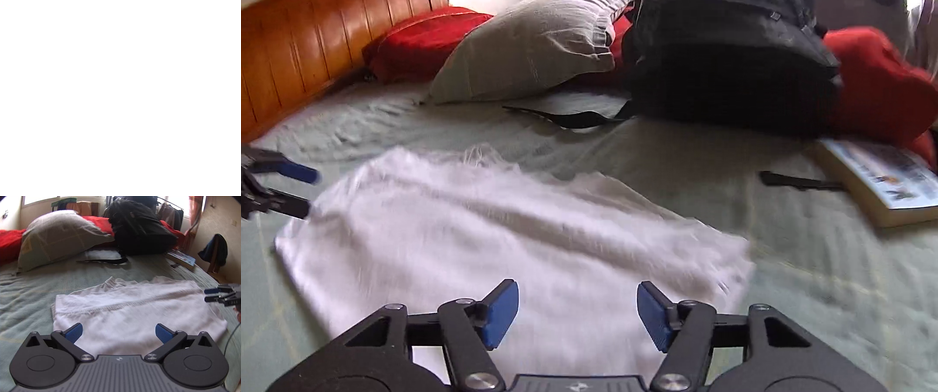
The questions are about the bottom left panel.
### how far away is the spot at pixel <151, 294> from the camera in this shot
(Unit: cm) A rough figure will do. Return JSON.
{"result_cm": 29}

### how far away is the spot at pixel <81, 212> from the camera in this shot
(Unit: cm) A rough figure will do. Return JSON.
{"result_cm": 114}

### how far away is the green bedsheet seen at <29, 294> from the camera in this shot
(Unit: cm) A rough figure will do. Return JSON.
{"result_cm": 24}

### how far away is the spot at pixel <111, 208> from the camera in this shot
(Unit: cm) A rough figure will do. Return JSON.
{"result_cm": 48}

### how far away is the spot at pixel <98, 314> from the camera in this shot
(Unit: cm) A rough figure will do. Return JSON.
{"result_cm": 22}

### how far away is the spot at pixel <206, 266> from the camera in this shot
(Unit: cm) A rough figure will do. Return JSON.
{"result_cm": 120}

